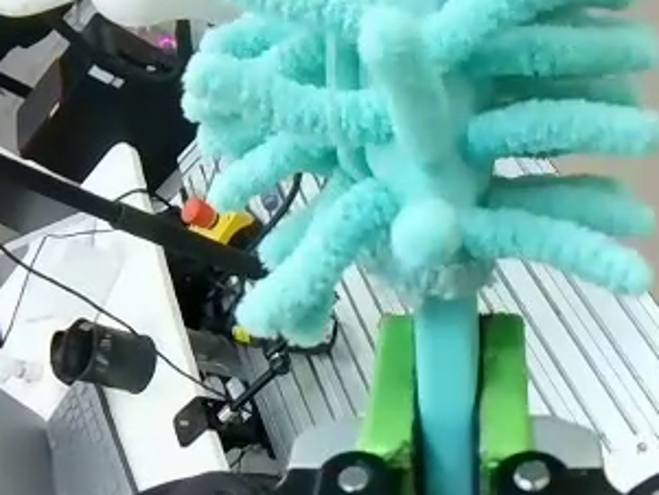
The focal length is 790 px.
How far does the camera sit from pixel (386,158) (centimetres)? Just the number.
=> 10.8
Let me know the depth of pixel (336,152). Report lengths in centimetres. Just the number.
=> 11.2
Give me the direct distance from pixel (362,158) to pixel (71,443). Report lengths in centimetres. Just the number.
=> 108.8
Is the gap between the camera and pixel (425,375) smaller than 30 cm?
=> yes
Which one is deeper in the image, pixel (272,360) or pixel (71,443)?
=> pixel (71,443)
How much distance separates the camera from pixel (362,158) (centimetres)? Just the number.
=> 11.1
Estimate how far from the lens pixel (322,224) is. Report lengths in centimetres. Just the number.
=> 11.4
